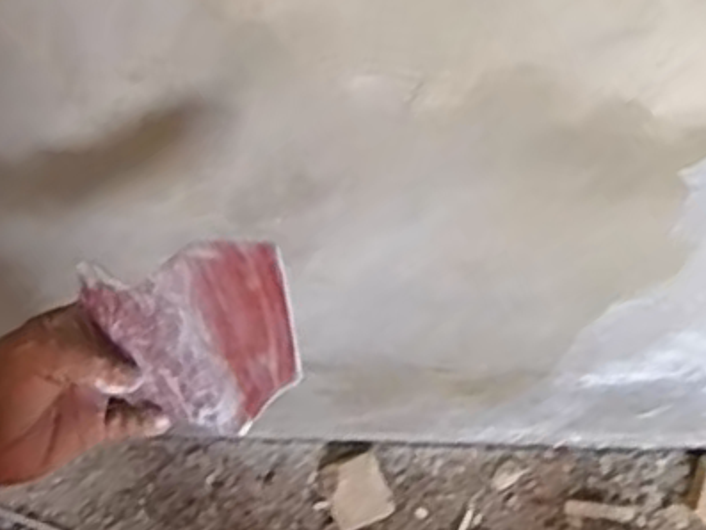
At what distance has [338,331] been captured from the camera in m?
0.969

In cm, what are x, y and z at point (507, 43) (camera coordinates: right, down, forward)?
(7.9, -11.3, 52.3)

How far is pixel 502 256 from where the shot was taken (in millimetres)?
803

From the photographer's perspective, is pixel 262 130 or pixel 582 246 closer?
pixel 262 130

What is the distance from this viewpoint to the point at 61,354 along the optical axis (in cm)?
55.0

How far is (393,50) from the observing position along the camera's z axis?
53.0 cm

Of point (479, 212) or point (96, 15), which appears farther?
point (479, 212)

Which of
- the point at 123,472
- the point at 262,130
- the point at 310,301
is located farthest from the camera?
the point at 123,472

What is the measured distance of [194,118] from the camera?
1.930 ft

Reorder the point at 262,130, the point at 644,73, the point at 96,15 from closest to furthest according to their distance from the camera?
1. the point at 96,15
2. the point at 644,73
3. the point at 262,130

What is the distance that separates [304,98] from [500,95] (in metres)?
0.110

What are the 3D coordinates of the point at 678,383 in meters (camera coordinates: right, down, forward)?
(0.370, 0.135, 1.164)

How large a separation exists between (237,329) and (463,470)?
1053 millimetres

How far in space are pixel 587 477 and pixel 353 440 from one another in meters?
0.370

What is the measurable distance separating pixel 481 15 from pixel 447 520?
1.130 meters

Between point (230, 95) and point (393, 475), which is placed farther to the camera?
point (393, 475)

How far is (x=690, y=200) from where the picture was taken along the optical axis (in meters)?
0.703

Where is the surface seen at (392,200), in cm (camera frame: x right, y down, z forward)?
(2.7, -4.5, 69.9)

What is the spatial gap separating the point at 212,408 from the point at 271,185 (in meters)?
0.169

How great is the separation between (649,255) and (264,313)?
15.62 inches

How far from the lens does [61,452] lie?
58.5 cm

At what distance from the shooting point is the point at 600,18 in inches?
19.80

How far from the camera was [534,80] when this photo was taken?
0.556 metres
